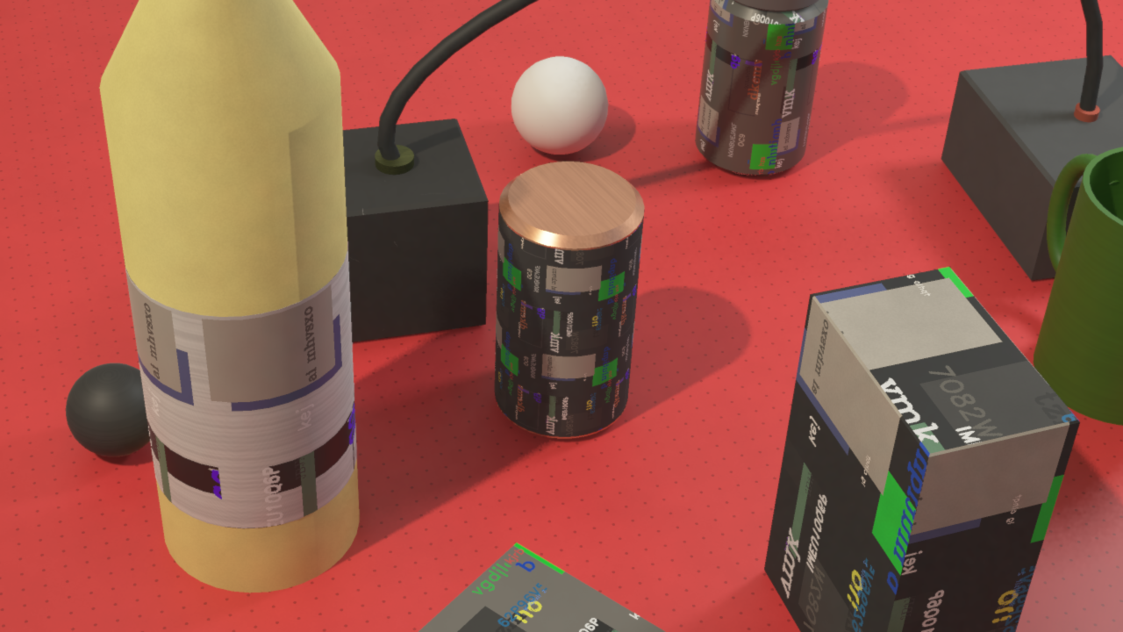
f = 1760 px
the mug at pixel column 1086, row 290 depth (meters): 0.846
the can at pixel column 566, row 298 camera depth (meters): 0.791
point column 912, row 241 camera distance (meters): 0.988
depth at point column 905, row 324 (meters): 0.676
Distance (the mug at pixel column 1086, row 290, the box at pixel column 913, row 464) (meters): 0.256
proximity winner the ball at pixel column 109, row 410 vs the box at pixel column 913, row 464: box
